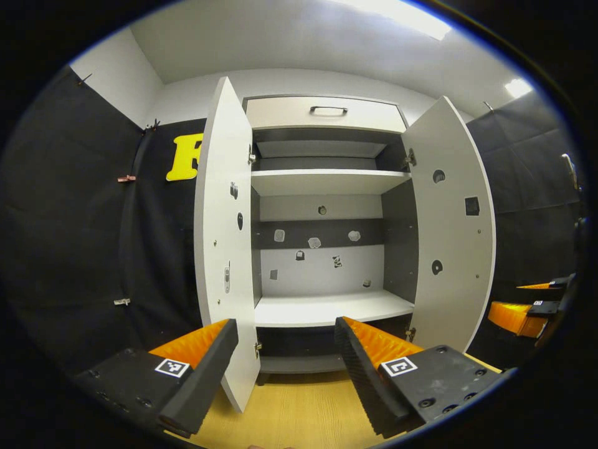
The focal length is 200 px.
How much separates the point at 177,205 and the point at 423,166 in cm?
97.8

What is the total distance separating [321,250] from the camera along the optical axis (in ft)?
2.523

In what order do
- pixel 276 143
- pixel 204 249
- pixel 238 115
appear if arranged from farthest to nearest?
pixel 276 143
pixel 238 115
pixel 204 249

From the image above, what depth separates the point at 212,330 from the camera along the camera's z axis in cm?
11.7

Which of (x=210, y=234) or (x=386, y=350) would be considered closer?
(x=386, y=350)

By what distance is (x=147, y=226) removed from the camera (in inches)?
31.16

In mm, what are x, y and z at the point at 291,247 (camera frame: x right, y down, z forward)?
(-30, 104, 773)

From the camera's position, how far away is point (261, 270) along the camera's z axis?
759mm

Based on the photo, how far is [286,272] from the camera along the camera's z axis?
764 millimetres

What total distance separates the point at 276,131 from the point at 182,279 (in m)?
0.806

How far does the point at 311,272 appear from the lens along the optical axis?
762 millimetres

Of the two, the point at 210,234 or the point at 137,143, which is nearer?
the point at 210,234

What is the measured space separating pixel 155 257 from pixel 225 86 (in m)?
0.895

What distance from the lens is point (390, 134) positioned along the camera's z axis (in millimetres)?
518

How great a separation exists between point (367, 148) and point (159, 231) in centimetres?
100.9

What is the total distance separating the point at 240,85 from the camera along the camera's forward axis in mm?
973

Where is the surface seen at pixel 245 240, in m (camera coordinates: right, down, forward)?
(-0.120, 0.041, 0.437)

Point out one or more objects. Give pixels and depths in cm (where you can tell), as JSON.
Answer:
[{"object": "shoe cabinet", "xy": [322, 250], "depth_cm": 76.9}, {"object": "wooden floor", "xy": [297, 408]}, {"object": "shelves", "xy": [328, 181], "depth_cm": 60.1}, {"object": "drawer", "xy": [326, 113], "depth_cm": 50.8}]
